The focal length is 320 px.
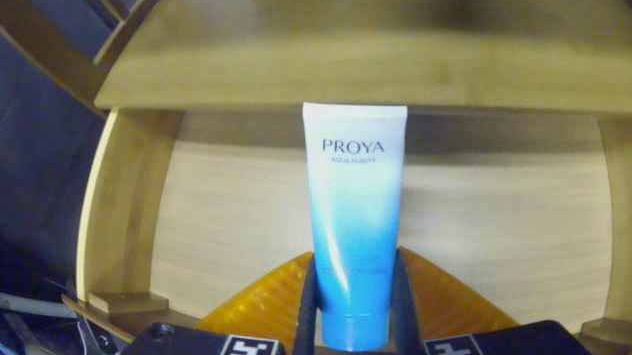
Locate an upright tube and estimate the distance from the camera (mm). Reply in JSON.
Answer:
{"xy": [354, 213], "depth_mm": 121}

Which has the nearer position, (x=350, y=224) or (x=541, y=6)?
(x=350, y=224)

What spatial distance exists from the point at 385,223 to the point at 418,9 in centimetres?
19.4

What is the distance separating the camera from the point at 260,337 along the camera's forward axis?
0.277 ft

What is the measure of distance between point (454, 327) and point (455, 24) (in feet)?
0.73

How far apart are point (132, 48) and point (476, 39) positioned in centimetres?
32.8

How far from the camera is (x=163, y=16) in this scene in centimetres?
28.2

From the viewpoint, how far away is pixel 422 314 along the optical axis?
3.61 inches

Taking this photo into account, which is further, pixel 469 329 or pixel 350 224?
pixel 350 224

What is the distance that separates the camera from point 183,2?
282 millimetres

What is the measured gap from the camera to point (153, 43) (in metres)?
0.27

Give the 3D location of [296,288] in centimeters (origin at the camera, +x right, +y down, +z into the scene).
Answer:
(-0.9, 5.0, 11.8)

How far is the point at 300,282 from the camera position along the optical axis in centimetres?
12.3

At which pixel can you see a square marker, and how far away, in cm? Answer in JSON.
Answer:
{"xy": [250, 351], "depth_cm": 7.1}

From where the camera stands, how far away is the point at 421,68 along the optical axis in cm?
18.9

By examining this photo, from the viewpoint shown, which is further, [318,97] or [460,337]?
[318,97]

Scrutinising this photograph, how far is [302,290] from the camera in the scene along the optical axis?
0.384 feet

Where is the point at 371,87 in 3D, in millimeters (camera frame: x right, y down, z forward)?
(35, -65, 194)

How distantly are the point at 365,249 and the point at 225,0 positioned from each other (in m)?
0.29
